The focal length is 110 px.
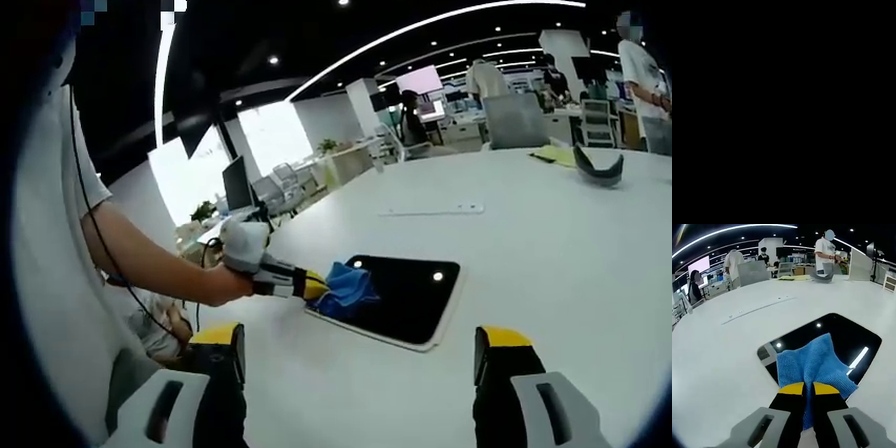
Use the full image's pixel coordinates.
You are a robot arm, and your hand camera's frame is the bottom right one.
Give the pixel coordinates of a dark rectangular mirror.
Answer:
(850,334)

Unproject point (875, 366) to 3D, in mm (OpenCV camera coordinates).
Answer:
(152, 54, 127)

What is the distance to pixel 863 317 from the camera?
0.25 m

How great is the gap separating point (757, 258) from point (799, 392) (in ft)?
14.98

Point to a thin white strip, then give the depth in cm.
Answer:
(757,308), 35.0 cm

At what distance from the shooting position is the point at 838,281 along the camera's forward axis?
2.374ft

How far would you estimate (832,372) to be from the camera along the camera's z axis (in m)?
0.12

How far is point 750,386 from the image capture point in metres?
0.14

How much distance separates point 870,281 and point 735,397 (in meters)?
1.78

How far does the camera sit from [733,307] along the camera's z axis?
41.2 cm

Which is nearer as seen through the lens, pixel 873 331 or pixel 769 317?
pixel 873 331

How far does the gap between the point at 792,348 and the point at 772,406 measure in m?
0.12

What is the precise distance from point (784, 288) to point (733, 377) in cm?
51.7

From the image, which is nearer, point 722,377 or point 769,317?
point 722,377

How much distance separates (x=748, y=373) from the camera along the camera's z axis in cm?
16.0

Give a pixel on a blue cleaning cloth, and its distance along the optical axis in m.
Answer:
(812,364), 0.124 m

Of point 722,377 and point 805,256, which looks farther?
point 805,256

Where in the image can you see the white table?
(714, 364)

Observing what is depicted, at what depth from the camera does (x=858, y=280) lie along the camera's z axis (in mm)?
876

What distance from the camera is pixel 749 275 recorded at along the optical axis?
50.74 inches

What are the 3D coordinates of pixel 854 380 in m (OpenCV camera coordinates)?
(0.096, 0.064, 0.117)
